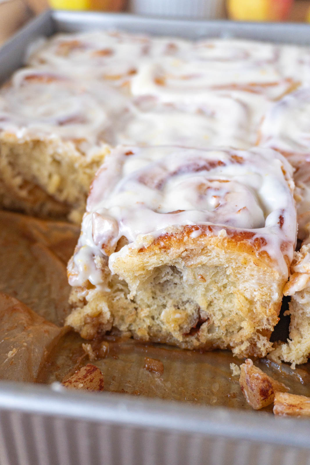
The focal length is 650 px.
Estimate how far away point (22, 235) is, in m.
0.280
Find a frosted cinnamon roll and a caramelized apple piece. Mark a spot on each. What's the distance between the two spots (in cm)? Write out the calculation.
Frosted cinnamon roll: at (186, 247), depth ≈ 20.6 cm
Caramelized apple piece: at (258, 386), depth ≈ 20.3 cm
Offset in the image plane ≈ 4.9 cm
Depth offset = 20.6 - 20.3 = 0.3 cm
Total distance = sqrt(offset in the image plane^2 + depth offset^2) = sqrt(4.9^2 + 0.3^2) = 4.9 cm
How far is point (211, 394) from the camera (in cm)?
21.0
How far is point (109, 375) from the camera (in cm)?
21.6
